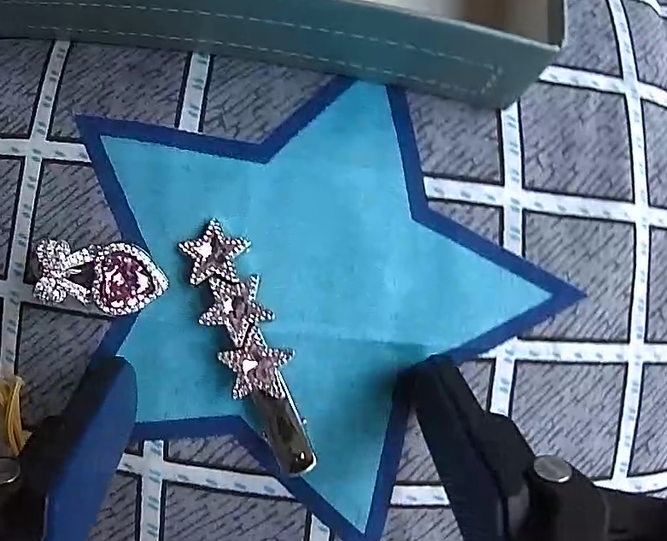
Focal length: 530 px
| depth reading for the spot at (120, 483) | 11.7 centimeters. |
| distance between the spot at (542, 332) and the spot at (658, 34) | 11.2 centimeters. |
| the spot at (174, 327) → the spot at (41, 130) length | 6.6 centimeters. |
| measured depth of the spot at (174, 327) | 12.2 centimeters. |
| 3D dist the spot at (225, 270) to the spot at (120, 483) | 6.1 centimeters. |
